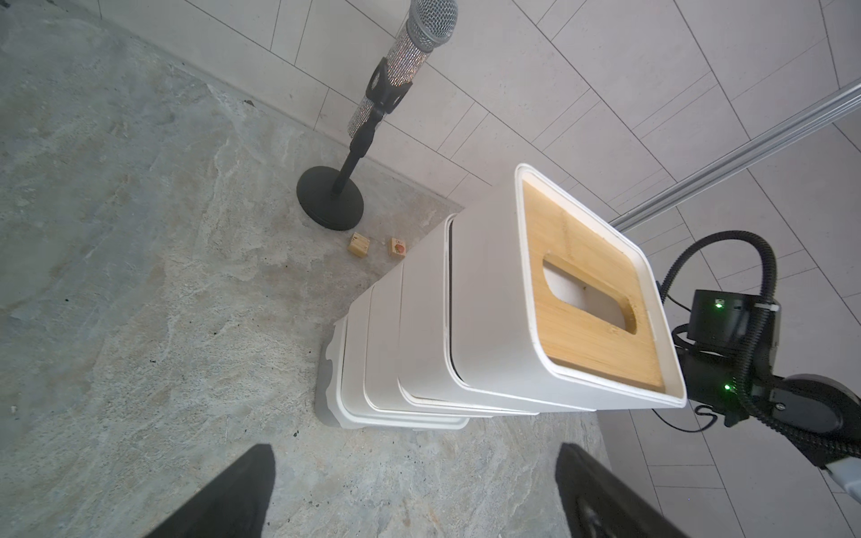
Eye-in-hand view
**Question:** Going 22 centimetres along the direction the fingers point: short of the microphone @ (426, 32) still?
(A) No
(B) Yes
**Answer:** (B) Yes

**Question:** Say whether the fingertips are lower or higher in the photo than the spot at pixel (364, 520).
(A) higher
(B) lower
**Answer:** (A) higher

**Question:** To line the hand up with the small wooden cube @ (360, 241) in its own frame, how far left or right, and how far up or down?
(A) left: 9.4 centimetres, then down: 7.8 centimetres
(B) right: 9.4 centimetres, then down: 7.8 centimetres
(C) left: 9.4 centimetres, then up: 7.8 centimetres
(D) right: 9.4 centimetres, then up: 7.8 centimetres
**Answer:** (A) left: 9.4 centimetres, then down: 7.8 centimetres

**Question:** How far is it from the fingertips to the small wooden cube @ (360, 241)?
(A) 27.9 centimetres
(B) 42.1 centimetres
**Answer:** (B) 42.1 centimetres

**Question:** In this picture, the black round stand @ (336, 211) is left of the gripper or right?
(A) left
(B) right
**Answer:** (A) left

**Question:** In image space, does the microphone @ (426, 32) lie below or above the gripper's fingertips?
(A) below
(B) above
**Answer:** (B) above

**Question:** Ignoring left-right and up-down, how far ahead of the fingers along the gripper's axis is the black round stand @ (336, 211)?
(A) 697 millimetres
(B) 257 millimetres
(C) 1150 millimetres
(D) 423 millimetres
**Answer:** (D) 423 millimetres

